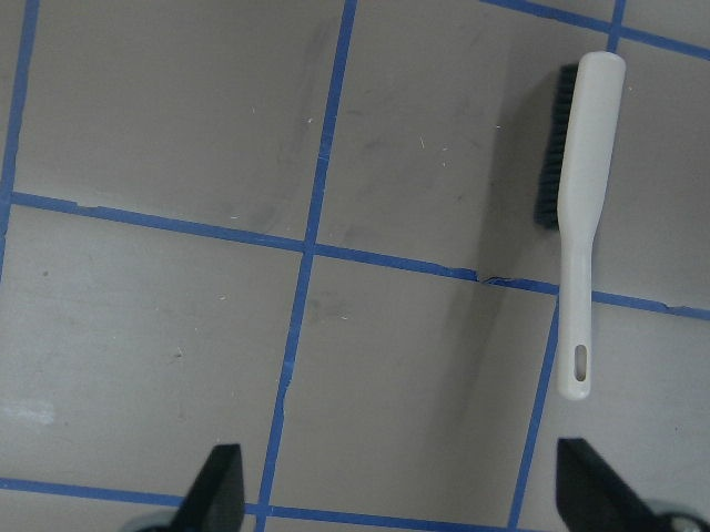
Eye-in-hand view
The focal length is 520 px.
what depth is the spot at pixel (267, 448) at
Roughly 17.9 inches.
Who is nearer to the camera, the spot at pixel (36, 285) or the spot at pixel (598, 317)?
It's the spot at pixel (36, 285).
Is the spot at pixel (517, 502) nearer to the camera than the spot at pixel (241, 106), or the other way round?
Should be the spot at pixel (241, 106).
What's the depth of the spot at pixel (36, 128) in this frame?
Depth: 15.9 inches.
